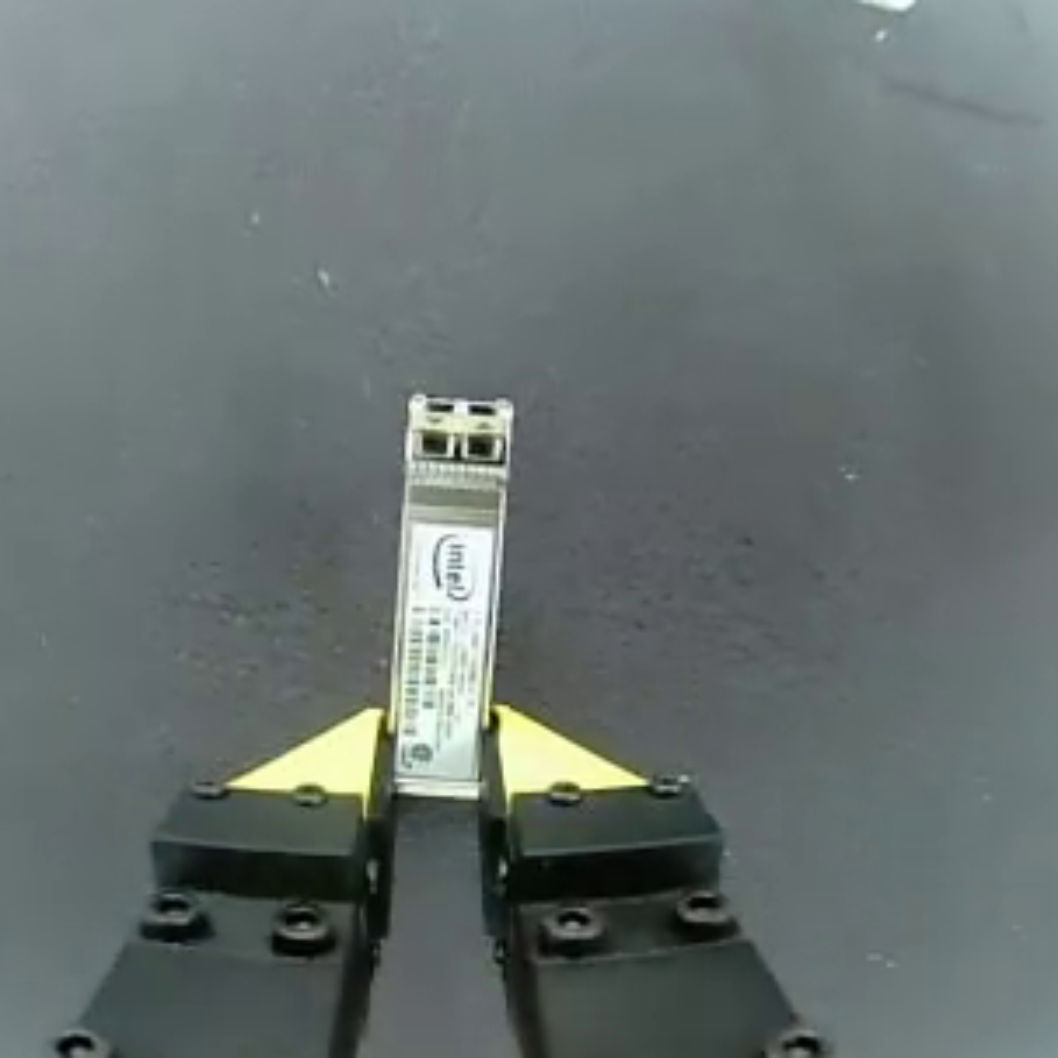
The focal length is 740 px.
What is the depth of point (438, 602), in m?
0.102
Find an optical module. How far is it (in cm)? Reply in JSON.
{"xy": [445, 595], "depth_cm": 10.2}
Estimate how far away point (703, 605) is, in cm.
11.9
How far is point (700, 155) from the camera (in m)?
0.138
